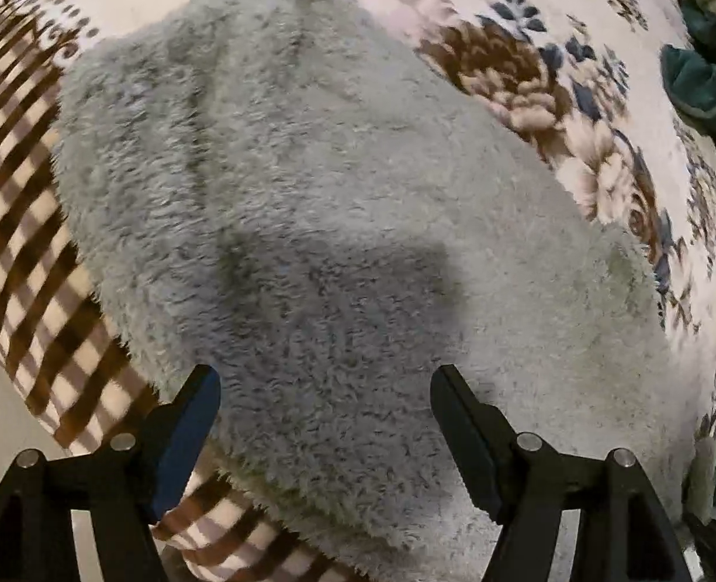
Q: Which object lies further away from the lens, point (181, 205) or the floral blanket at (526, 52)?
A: the floral blanket at (526, 52)
